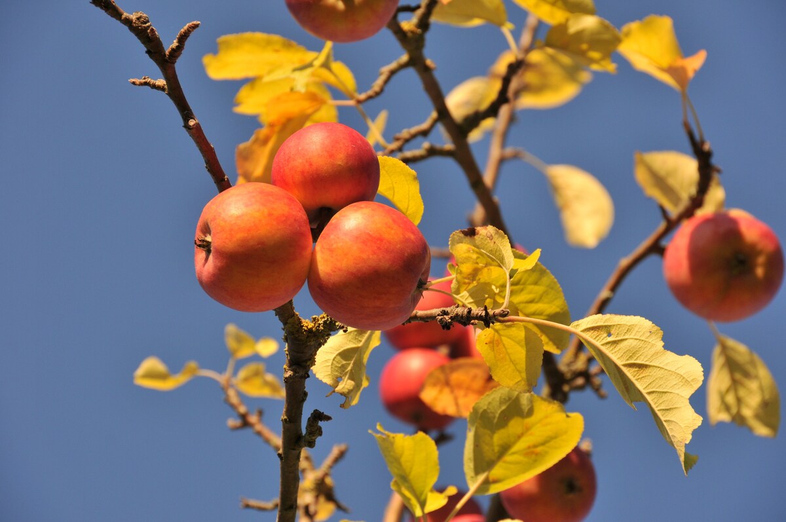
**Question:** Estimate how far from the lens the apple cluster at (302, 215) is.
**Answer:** 536mm

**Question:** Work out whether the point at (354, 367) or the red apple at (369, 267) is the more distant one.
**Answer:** the point at (354, 367)

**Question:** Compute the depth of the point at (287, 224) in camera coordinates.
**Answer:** 520mm

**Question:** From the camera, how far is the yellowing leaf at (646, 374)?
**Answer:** 576mm

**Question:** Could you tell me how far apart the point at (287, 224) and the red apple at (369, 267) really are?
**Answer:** 46mm

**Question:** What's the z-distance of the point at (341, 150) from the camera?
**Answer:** 556mm

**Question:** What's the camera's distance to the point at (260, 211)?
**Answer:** 514mm

